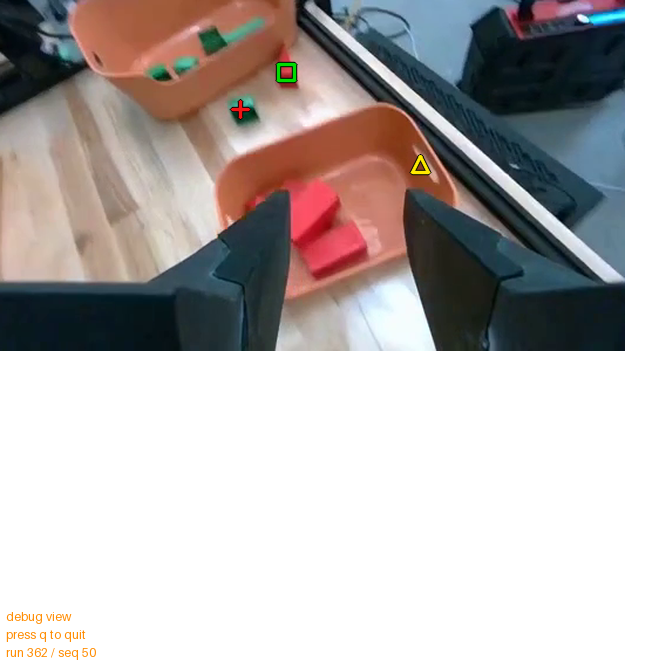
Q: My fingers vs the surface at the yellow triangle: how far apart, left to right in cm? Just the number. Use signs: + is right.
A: 10.1
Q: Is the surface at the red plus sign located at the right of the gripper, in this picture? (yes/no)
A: No.
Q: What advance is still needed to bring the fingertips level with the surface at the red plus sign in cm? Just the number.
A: 37.5
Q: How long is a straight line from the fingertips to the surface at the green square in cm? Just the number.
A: 40.7
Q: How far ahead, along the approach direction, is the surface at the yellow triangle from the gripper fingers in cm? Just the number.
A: 25.2
